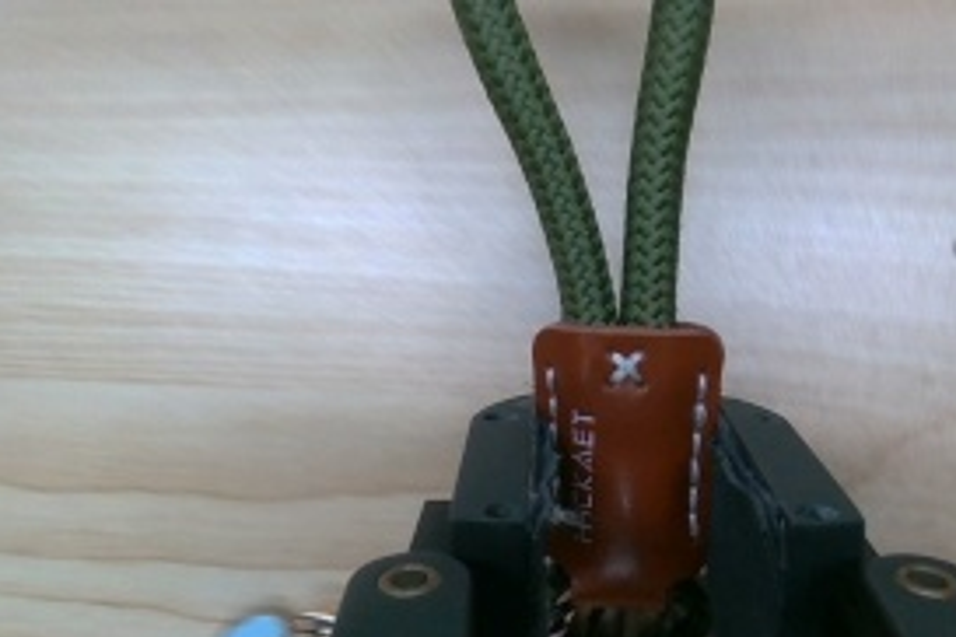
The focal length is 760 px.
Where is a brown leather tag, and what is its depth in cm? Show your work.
Position in the image: (621, 376)
Endpoints: (628, 327), (628, 607)
Apparent size = 607 − 327 = 280 px
Actual size ≈ 3.2 cm
Depth = focal length × actual size ÷ apparent size = 760 × 3.2 ÷ 280 = 8.7 cm
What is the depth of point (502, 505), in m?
0.07
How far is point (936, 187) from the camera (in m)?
0.12
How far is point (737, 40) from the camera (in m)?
0.12
